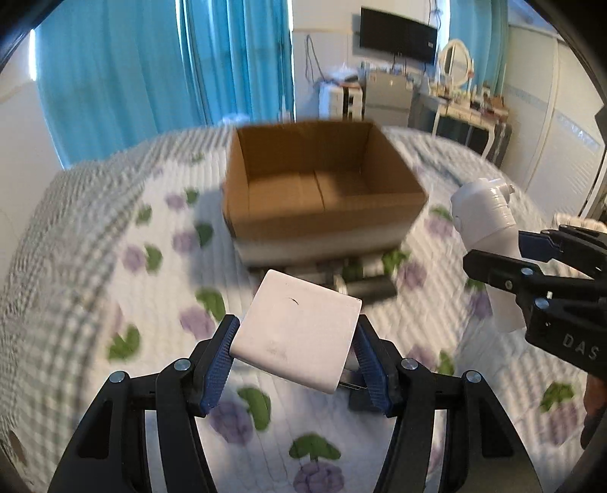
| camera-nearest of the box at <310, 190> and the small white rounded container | The small white rounded container. |
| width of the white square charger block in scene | 1.9 in. |
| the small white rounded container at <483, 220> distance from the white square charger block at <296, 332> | 4.9 in. |
